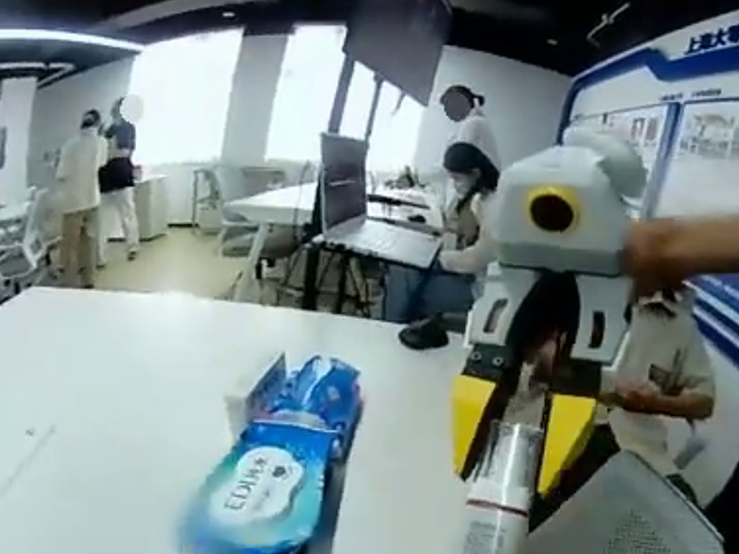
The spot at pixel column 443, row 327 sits 0.747 m from the camera.
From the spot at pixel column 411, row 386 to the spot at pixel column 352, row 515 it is 0.261 m.
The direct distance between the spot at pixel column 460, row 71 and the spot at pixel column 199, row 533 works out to 4.411 m.
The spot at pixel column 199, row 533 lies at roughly 0.266 m from the camera.
